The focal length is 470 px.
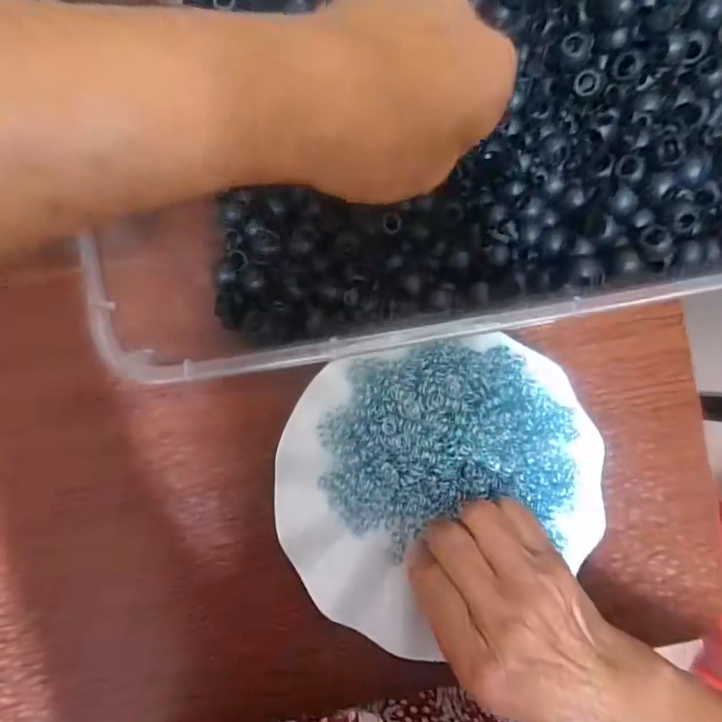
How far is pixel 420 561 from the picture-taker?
235 mm

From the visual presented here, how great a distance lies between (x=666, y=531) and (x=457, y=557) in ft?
0.544

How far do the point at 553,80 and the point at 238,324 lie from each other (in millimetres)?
201

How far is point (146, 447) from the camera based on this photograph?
0.281 meters

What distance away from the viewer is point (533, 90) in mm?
242

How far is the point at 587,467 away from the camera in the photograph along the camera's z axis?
268mm

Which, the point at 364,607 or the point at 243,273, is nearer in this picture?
the point at 243,273

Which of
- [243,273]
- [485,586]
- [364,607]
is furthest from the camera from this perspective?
[364,607]

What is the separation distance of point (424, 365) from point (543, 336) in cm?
9.2

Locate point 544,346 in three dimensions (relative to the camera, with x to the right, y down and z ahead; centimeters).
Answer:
(11.8, -0.9, 29.9)

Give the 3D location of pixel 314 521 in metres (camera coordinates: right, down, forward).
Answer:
(-0.027, 0.092, 0.267)

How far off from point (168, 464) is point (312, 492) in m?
0.091

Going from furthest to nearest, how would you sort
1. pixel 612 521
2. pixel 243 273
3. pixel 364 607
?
pixel 612 521, pixel 364 607, pixel 243 273

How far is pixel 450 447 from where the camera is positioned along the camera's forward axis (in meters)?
0.258

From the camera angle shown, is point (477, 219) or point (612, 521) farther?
point (612, 521)

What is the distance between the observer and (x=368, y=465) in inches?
10.49

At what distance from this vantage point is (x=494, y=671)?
0.196 meters

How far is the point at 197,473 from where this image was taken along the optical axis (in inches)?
11.25

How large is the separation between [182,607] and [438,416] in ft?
0.618

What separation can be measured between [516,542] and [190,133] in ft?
0.691

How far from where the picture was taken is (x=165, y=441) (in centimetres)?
28.4

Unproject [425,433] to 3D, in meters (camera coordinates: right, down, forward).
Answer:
(0.036, 0.040, 0.258)

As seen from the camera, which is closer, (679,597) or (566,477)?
(566,477)
